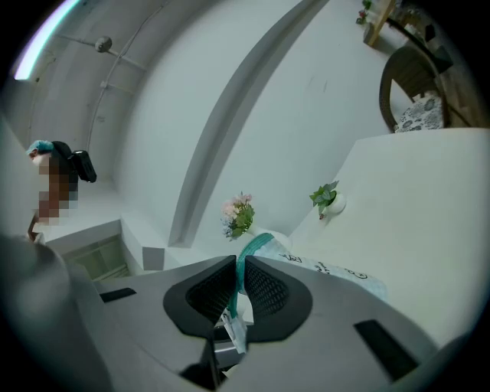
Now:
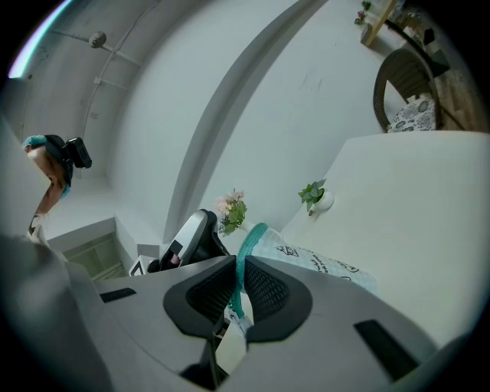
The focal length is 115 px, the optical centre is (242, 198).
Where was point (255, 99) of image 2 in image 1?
[261, 101]
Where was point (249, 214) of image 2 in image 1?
[256, 218]
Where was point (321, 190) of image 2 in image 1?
[334, 192]
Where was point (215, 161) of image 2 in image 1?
[222, 165]
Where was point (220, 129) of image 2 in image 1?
[226, 132]
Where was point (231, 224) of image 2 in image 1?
[239, 228]
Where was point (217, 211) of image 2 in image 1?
[224, 215]
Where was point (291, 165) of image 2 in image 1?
[299, 168]
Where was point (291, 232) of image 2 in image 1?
[300, 236]
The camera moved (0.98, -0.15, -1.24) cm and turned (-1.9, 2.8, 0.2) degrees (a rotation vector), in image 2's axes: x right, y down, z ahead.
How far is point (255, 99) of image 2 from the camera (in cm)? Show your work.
Same point in image 1: (261, 101)
Lens distortion: too large to triangulate
Depth by eye ≈ 61.0 cm
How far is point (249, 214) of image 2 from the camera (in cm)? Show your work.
Same point in image 1: (256, 218)
Lens distortion: small
Without the rotation = (256, 218) rotated by (1.9, -2.8, -0.2) degrees = (250, 214)
Parallax in x = 250 − 249 = 1 px, too small to triangulate
Depth by eye ≈ 76.0 cm
